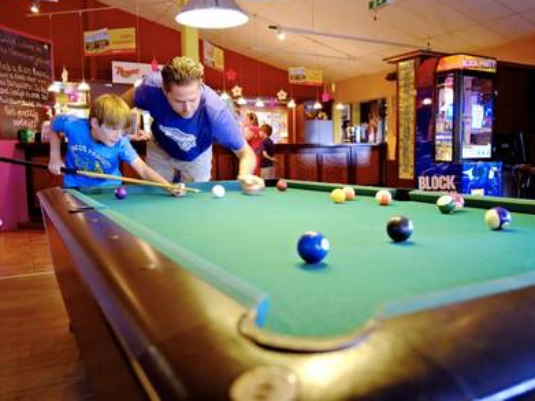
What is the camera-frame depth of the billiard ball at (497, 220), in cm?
143.7
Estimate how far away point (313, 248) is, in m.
1.017
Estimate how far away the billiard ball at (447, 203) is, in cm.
180.8
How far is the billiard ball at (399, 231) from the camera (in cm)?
125.2
